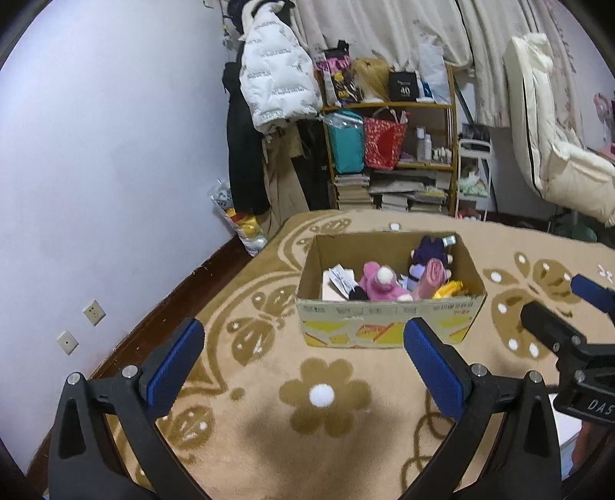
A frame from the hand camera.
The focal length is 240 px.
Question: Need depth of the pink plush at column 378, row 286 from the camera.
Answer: Roughly 27.7 cm.

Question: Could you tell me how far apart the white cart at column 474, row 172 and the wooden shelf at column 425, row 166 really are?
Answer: Close to 29.7 cm.

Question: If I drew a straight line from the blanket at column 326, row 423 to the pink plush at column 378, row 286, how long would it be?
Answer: I get 18.5 cm.

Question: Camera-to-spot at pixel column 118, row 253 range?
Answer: That's 82.1 cm.

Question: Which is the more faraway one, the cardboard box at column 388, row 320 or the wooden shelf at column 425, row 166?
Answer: The wooden shelf is deeper.

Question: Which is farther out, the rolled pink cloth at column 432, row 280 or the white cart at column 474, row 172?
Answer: The white cart is deeper.

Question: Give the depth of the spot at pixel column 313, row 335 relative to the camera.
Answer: The camera is 32.3 cm from the spot at pixel column 313, row 335.

